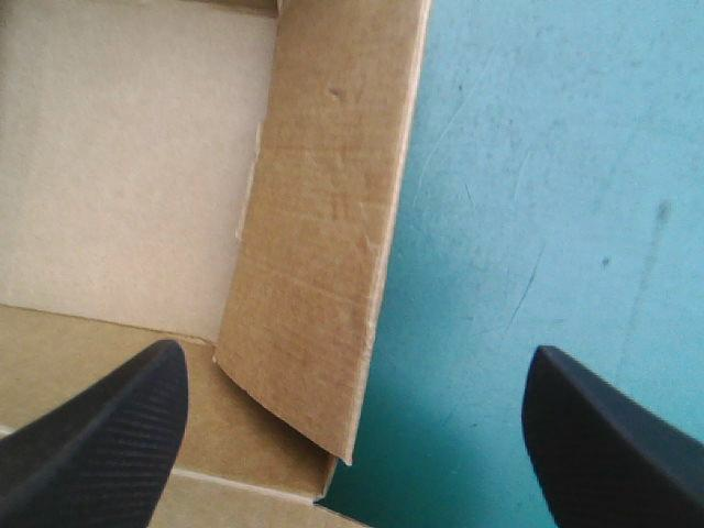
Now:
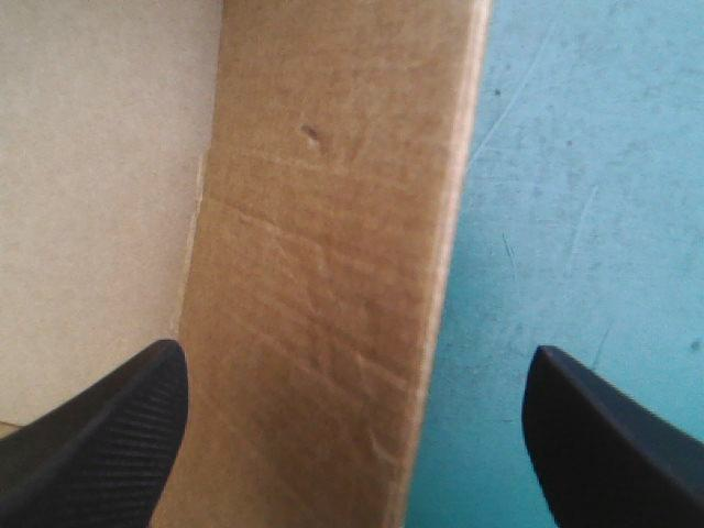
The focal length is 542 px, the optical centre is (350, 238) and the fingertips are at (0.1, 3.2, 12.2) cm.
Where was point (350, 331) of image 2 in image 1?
[356, 191]
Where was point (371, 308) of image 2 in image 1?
[367, 175]
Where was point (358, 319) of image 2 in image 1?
[360, 184]
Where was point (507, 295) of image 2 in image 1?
[469, 227]
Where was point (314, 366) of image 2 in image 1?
[334, 219]
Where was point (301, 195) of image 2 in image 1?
[328, 128]
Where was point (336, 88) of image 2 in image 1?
[349, 64]
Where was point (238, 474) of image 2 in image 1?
[286, 299]
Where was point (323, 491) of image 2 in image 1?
[339, 279]
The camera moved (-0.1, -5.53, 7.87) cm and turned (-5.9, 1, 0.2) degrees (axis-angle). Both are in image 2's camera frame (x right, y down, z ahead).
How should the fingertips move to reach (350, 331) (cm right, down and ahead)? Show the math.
Same point in image 1: (356, 191)
Lens distortion: small
Corrected for the turn = (356, 191) rotated by (5.9, -1, -0.2) degrees = (346, 134)
Disparity in y = 134 − 331 = -197 px
Pixels from centre = 134 − 238 = -104 px
Depth = (focal length × move down − pixels from centre × move ahead) / disparity = (542 × (-5.53) − (-104) × 7.87) / (-197) = (-2997.26 − (-818.48)) / (-197) = -2178.78 / (-197) = 11.1 cm
Right of the camera = (x − centre x) × depth / focal length = (350 − 350) × 11.1 / 542 = 0.0 cm
Down from the camera = (y − centre y) × depth / focal length = (331 − 238) × 11.1 / 542 = 1.9 cm
From the fingertips = (right, down, depth) − fingertips = (0.0, 1.9, 11.1) − (0.1, 3.2, 12.2) = (-0.1, -1.3, -1.1) cm
Is that point where the fingertips would close? maybe
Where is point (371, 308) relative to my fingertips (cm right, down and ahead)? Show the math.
Same point in image 1: (367, 175)
Lens distortion: small
Corrected for the turn = (367, 175) rotated by (5.9, -1, -0.2) degrees = (357, 118)
Disparity in y = 118 − 308 = -190 px
Pixels from centre = 118 − 238 = -120 px
Depth = (focal length × move down − pixels from centre × move ahead) / disparity = (542 × (-5.53) − (-120) × 7.87) / (-190) = (-2997.26 − (-944.4)) / (-190) = -2052.86 / (-190) = 10.8 cm
Right of the camera = (x − centre x) × depth / focal length = (371 − 350) × 10.8 / 542 = 0.4 cm
Down from the camera = (y − centre y) × depth / focal length = (308 − 238) × 10.8 / 542 = 1.4 cm
From the fingertips = (right, down, depth) − fingertips = (0.4, 1.4, 10.8) − (0.1, 3.2, 12.2) = (0.3, -1.8, -1.4) cm
Is that point where the fingertips would close? no
